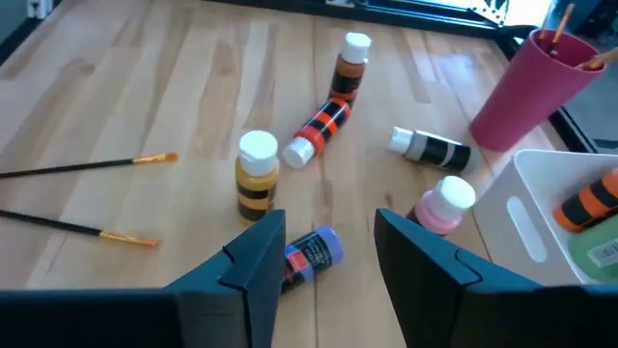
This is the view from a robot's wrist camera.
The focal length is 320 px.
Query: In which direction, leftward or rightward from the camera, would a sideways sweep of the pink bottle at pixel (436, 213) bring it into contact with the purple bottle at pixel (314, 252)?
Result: Leftward.
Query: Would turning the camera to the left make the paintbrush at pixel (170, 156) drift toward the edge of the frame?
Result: No.
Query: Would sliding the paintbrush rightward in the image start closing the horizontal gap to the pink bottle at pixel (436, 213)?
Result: Yes.
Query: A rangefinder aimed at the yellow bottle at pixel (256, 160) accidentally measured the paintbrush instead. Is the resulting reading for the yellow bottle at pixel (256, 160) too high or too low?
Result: Too high.
